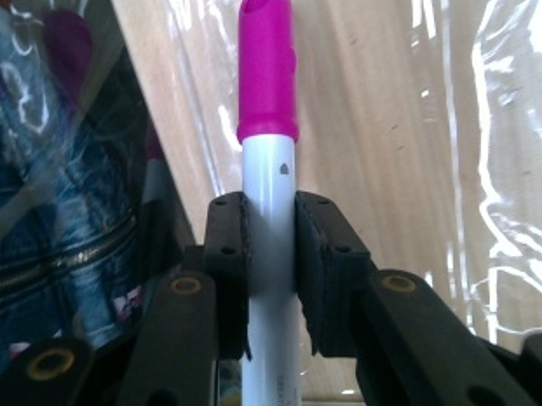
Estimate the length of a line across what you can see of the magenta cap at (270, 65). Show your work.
True size ≈ 1.8 cm
Opposite edges: (239, 65), (295, 65)
Size in the image = 295 - 239 = 56 px
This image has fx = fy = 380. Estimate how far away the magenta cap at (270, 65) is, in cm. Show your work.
Distance = focal length * true size / size in the image = 380 * 1.8 / 56 = 12.2 cm
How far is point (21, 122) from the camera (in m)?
0.22
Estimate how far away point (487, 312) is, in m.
0.16
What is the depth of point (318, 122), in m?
0.16
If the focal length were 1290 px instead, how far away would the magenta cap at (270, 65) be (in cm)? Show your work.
Distance = focal length * true size / size in the image = 1290 * 1.8 / 56 = 41.5 cm
